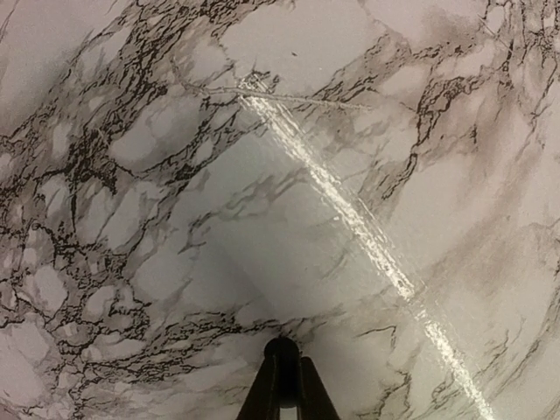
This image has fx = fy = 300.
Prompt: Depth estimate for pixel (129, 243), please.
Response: 10.3 cm

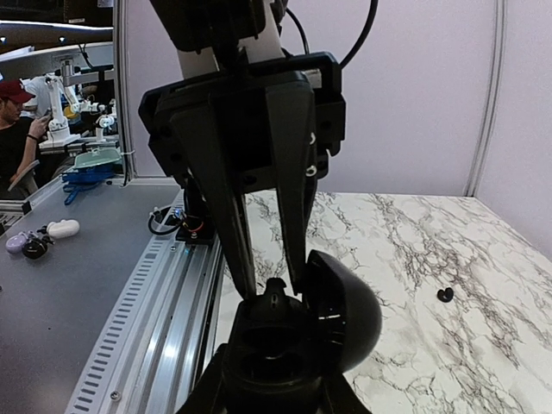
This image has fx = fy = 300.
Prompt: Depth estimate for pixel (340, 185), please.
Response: 79.4 cm

